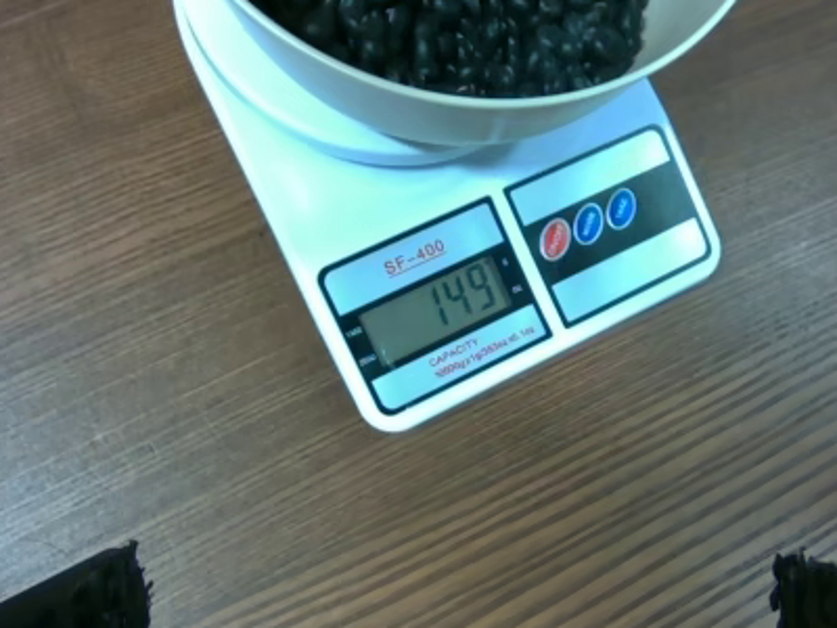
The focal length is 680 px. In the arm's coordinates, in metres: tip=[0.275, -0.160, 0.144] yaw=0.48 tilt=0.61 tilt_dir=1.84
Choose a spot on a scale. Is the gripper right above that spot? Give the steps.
Scale: at (478, 254)
Going straight down, the gripper lands at: (413, 500)
Gap right in the image ≈ 0.020 m
Gap up in the image ≈ 0.088 m
Image right, in the arm's axes = (cos(yaw), sin(yaw)) = (cos(0.48), sin(0.48)) = (0.887, 0.462)
Image up, in the arm's axes = (-sin(yaw), cos(yaw)) = (-0.462, 0.887)
Move = gap right × image right + gap up × image up = 0.020 × (0.887, 0.462) + 0.088 × (-0.462, 0.887) = (-0.023, 0.087) m
Target = tip + move = (0.275, -0.160) + (-0.023, 0.087) = (0.252, -0.073) m
Distance to move = √((-0.023)² + 0.087²) = 0.090 m
Lined up (within 0.02 m)? 0.090 ≥ 0.02, so no
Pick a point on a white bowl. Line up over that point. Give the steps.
White bowl: at (417, 116)
Going straight down, the gripper lands at: (413, 500)
Gap right in the image ≈ -0.006 m
Gap up in the image ≈ 0.103 m
Image right, in the arm's axes = (cos(yaw), sin(yaw)) = (cos(0.48), sin(0.48)) = (0.887, 0.462)
Image up, in the arm's axes = (-sin(yaw), cos(yaw)) = (-0.462, 0.887)
Move = gap right × image right + gap up × image up = -0.006 × (0.887, 0.462) + 0.103 × (-0.462, 0.887) = (-0.053, 0.089) m
Target = tip + move = (0.275, -0.160) + (-0.053, 0.089) = (0.222, -0.071) m
Distance to move = √((-0.053)² + 0.089²) = 0.104 m
Lined up before the move (within 0.02 m)? 0.104 ≥ 0.02, so no
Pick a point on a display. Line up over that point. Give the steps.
Display: at (459, 298)
Going straight down, the gripper lands at: (413, 500)
Gap right in the image ≈ 0.014 m
Gap up in the image ≈ 0.072 m
Image right, in the arm's axes = (cos(yaw), sin(yaw)) = (cos(0.48), sin(0.48)) = (0.887, 0.462)
Image up, in the arm's axes = (-sin(yaw), cos(yaw)) = (-0.462, 0.887)
Move = gap right × image right + gap up × image up = 0.014 × (0.887, 0.462) + 0.072 × (-0.462, 0.887) = (-0.021, 0.070) m
Target = tip + move = (0.275, -0.160) + (-0.021, 0.070) = (0.254, -0.090) m
Distance to move = √((-0.021)² + 0.070²) = 0.073 m
Lined up before the move (within 0.02 m)? 0.073 ≥ 0.02, so no
